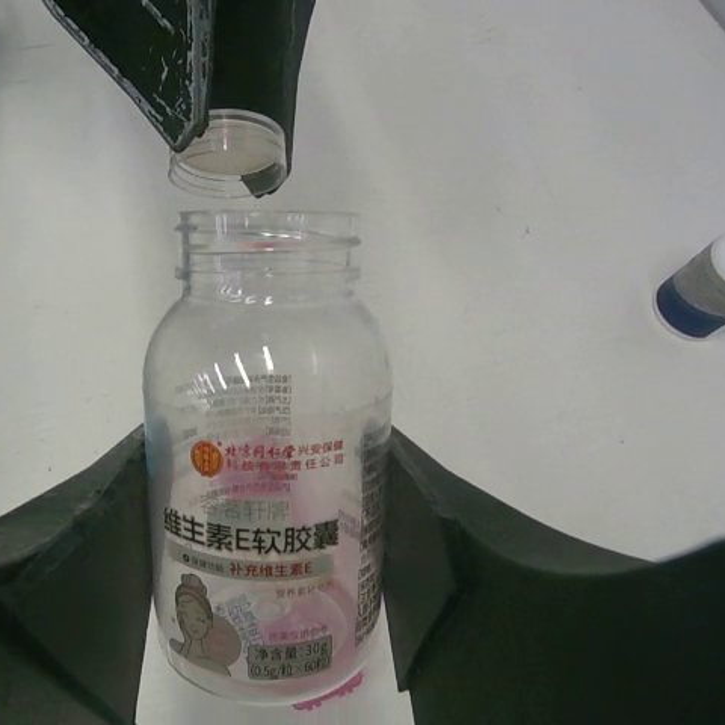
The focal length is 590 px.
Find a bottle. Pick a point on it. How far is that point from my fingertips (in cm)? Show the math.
Where the fingertips would meet: pixel (270, 436), depth ~ 14.9 cm
Bottle: pixel (268, 373), depth ~ 9.7 cm
Forward = object depth - fingertip depth = 9.7 - 14.9 = -5.2 cm
Right of the fingertips ~ 0.0 cm
Down from the fingertips ~ -1.6 cm
Distance = sqrt(forward**2 + right**2 + down**2) = sqrt((-5.2)**2 + 0.0**2 + (-1.6)**2) = 5.4 cm
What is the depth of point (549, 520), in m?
0.357
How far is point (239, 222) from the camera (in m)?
0.098
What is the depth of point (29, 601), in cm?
6.5
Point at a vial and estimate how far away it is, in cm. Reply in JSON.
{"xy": [715, 287], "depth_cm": 37.7}
